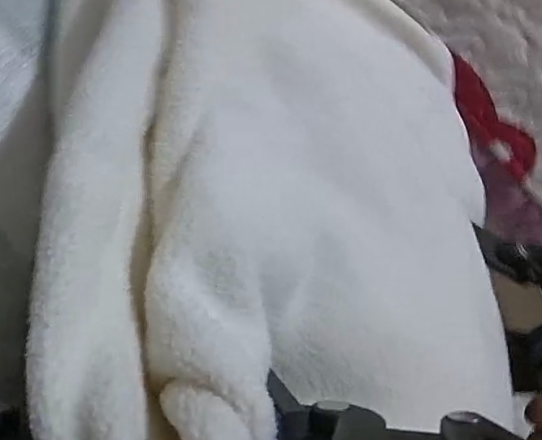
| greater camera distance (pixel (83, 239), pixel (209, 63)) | Pixel (209, 63) |
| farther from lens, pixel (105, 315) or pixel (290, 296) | Pixel (290, 296) |
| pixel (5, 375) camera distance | 6.0 in |
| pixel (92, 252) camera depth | 5.1 in |
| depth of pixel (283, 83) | 7.1 in |
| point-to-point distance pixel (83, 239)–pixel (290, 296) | 2.1 in |
